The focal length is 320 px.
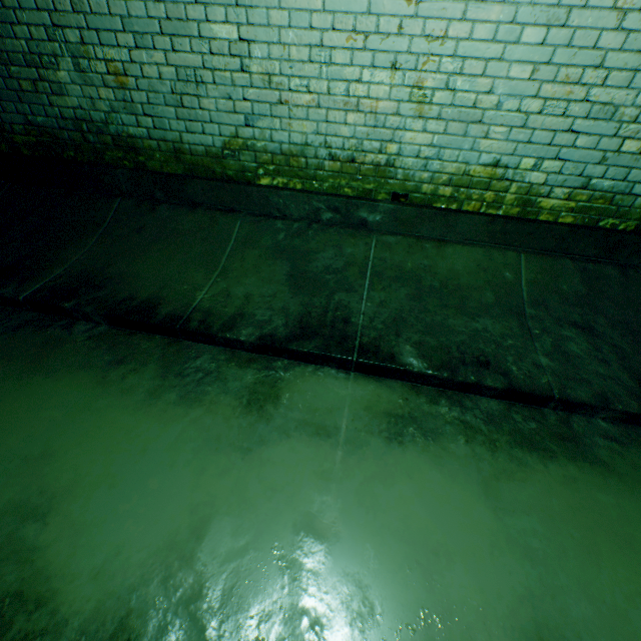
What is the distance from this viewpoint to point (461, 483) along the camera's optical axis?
5.35ft

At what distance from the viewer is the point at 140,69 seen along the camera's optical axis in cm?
263

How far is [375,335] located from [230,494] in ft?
4.38

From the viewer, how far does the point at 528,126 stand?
2371 millimetres

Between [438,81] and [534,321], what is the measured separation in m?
1.90

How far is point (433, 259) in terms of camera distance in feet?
9.02

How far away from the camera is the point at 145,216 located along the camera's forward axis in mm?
3051

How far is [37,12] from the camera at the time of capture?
2527mm

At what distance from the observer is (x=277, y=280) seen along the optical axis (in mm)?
2670

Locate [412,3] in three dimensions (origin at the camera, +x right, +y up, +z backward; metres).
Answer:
(0.60, 2.07, -2.10)

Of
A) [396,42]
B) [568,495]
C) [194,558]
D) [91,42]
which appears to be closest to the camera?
[194,558]

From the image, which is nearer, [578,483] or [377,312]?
[578,483]

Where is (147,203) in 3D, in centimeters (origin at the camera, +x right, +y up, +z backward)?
(-168, 113, -311)

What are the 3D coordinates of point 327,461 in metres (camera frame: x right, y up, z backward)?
(0.03, -0.74, -1.68)

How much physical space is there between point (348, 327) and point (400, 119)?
5.49 feet

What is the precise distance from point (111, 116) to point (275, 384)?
2.89 metres

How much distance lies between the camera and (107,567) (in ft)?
4.18

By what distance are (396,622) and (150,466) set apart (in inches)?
49.7

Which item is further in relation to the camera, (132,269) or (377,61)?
(132,269)

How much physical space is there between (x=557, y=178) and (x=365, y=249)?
1.59 meters

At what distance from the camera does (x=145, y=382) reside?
78.9 inches

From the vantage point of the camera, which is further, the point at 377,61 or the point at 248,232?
the point at 248,232

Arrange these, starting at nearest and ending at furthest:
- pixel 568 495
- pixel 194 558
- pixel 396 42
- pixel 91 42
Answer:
pixel 194 558
pixel 568 495
pixel 396 42
pixel 91 42
